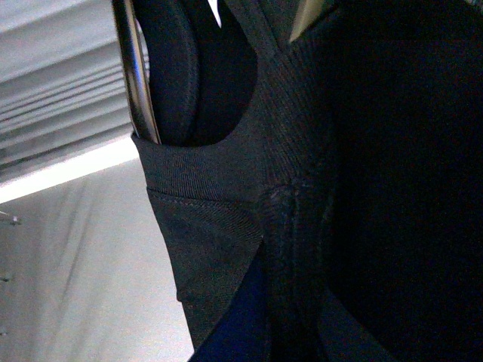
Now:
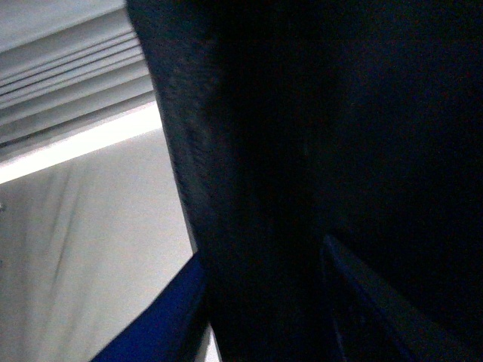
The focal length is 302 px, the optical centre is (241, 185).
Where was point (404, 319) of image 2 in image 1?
on the gripper
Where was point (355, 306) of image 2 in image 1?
on the gripper
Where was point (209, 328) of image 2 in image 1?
on the gripper
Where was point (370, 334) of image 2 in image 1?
on the gripper
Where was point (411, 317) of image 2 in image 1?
on the gripper
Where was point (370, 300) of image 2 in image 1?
on the gripper
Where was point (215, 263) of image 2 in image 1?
on the gripper
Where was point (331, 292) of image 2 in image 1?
on the gripper
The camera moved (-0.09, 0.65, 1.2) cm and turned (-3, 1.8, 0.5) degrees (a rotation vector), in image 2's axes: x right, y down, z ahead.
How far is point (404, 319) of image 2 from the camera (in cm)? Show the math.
Same point in image 1: it moves with the camera, so can't triangulate
Depth by eye ≈ 6.2 cm
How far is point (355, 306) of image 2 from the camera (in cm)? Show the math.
Same point in image 1: it moves with the camera, so can't triangulate
Depth by eye ≈ 7.4 cm
